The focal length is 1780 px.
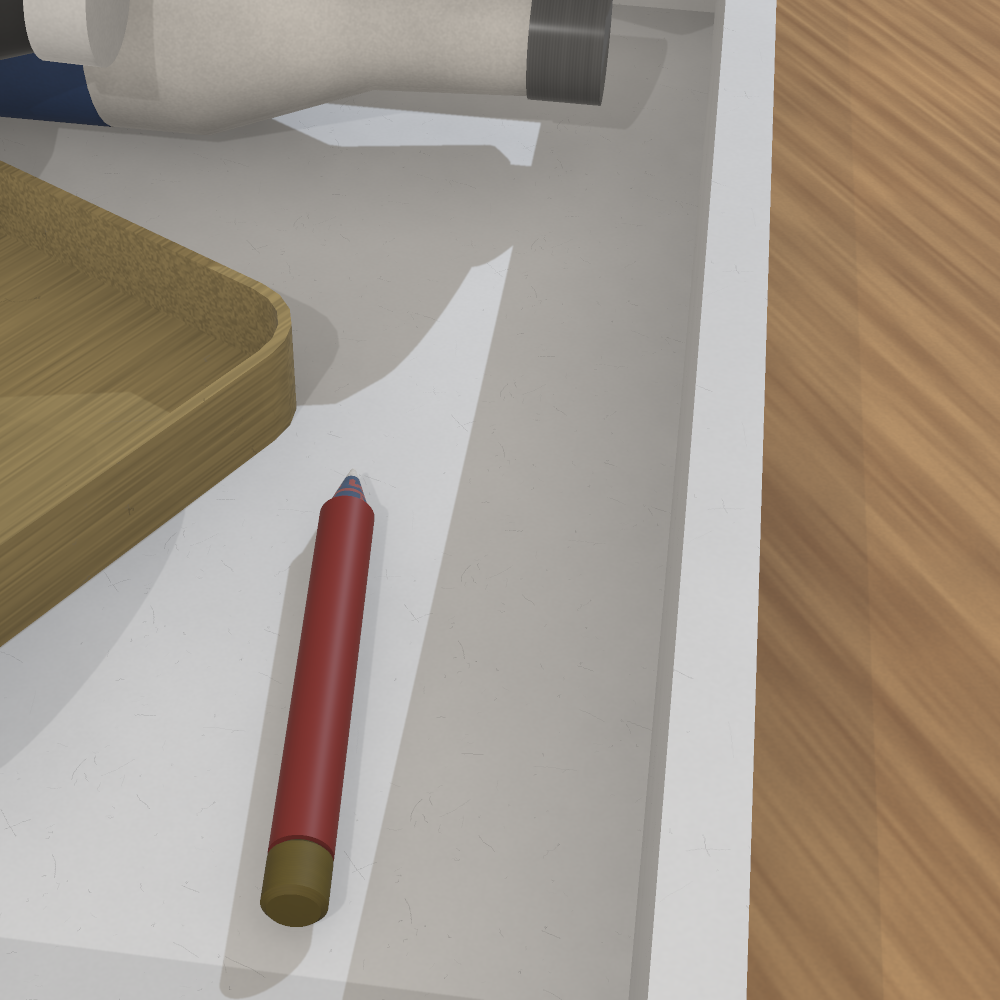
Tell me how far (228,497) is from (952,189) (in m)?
0.202

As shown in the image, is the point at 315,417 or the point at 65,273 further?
the point at 65,273

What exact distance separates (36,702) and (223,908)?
0.054 meters

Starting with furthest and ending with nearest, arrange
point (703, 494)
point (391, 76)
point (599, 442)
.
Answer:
1. point (391, 76)
2. point (599, 442)
3. point (703, 494)

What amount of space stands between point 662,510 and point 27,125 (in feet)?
0.658

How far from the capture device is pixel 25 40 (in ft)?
1.214

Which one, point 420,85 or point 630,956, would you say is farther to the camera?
point 420,85

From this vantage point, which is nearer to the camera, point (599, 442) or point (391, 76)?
point (599, 442)

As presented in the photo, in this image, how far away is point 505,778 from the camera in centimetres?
28.7

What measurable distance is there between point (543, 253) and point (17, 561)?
0.151m

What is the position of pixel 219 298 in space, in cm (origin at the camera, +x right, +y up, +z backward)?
(-5.7, 4.1, -36.0)

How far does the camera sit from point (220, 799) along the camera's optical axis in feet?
0.924

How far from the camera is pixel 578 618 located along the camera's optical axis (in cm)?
31.4

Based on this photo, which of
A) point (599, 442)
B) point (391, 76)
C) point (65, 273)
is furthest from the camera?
point (391, 76)

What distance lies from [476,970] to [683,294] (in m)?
0.179

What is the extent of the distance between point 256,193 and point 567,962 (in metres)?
0.219

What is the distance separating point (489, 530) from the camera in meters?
0.331

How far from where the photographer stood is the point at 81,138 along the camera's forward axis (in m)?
0.433

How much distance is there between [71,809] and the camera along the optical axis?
0.279 metres

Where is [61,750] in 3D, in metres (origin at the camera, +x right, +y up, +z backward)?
(-0.071, -0.040, -0.288)

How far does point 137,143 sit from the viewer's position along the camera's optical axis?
432 mm

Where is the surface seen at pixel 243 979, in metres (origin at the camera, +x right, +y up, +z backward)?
(-0.037, -0.069, -0.257)

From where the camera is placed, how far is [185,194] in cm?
41.5
